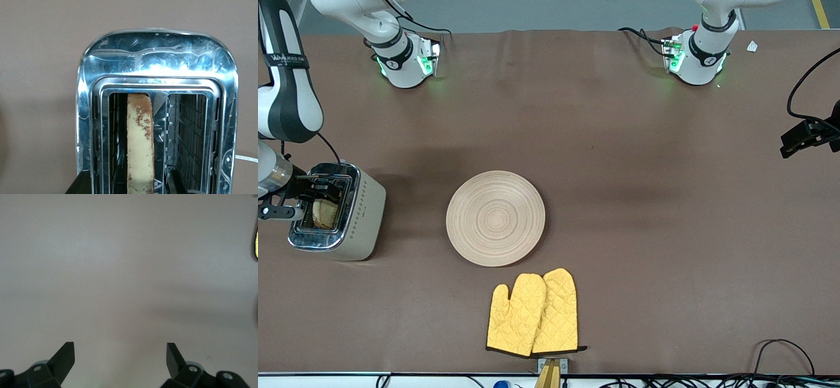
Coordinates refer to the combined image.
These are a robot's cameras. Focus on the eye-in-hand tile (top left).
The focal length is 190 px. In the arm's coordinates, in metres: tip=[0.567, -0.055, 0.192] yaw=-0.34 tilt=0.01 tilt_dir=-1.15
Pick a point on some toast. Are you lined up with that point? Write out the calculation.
Toast: at (141, 151)
Going straight down, the gripper lands at: (129, 178)
Gap right in the image ≈ 0.010 m
Gap up in the image ≈ 0.032 m
Image right, in the arm's axes = (cos(yaw), sin(yaw)) = (cos(-0.34), sin(-0.34)) = (0.943, -0.333)
Image up, in the arm's axes = (-sin(yaw), cos(yaw)) = (0.333, 0.943)
Move = gap right · image right + gap up · image up = 0.010 · (0.943, -0.333) + 0.032 · (0.333, 0.943) = (0.020, 0.027) m
Goal = tip + move = (0.567, -0.055) + (0.020, 0.027) = (0.587, -0.028) m
Distance to move = √(0.020² + 0.027²) = 0.034 m
Lined up (within 0.02 m)? 0.034 ≥ 0.02, so no
